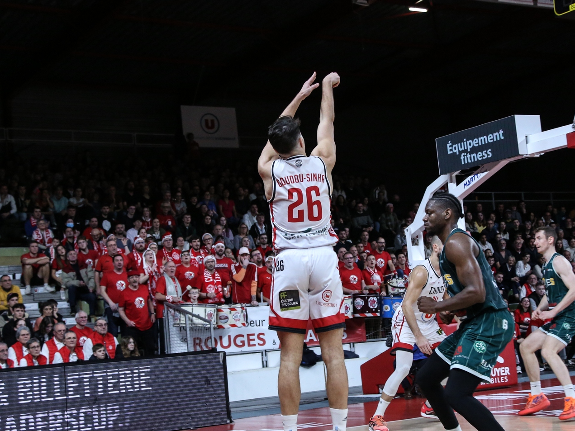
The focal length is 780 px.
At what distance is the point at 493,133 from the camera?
37.5 ft

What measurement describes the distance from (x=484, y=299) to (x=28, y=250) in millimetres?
13488

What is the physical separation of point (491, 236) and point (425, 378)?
15.7 metres

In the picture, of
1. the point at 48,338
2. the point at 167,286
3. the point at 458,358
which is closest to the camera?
the point at 458,358

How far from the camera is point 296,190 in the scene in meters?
5.61

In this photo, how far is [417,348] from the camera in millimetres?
11213

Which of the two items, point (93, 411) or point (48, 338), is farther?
point (48, 338)

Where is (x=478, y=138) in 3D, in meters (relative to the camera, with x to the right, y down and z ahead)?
(2.79, -1.12, 11.53)

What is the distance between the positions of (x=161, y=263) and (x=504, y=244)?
941 centimetres

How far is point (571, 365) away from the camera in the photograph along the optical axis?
53.1ft

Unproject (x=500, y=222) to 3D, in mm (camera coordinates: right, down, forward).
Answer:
(6107, 202, 22603)

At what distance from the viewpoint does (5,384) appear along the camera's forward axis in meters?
9.25

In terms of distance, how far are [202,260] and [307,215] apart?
9696mm

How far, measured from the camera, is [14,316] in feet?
39.8

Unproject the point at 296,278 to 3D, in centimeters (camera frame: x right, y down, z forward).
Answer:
(6, 45, 552)

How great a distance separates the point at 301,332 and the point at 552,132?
6.88m

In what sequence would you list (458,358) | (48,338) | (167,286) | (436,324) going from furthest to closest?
(167,286), (48,338), (436,324), (458,358)

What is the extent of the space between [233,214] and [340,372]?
558 inches

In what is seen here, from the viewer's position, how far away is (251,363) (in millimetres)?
13796

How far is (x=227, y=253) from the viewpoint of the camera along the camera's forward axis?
16.2 m

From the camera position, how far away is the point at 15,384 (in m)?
9.33

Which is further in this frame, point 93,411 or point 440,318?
point 93,411
